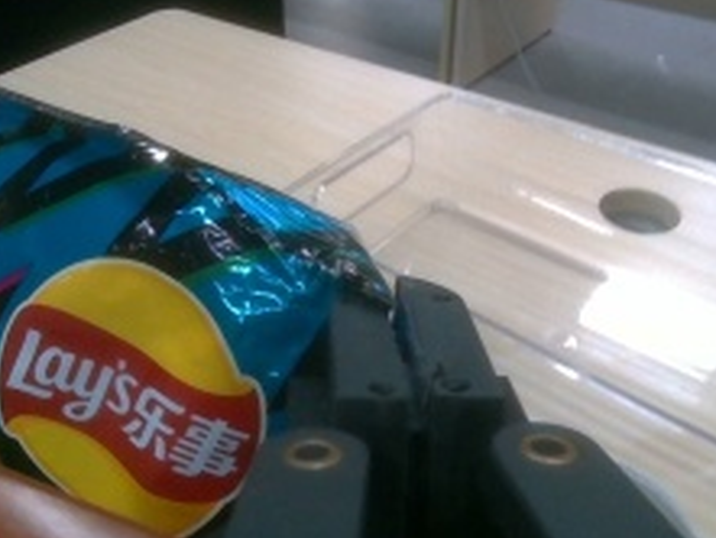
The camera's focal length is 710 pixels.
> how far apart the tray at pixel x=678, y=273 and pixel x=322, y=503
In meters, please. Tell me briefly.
About 0.40 metres apart.
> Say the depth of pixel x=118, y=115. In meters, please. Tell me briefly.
Around 0.57 metres.
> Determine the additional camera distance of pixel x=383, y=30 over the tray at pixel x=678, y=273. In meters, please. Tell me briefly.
About 1.82 metres.
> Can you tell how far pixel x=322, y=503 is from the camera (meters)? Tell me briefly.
0.06 metres or so.
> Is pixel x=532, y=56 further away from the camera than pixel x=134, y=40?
yes
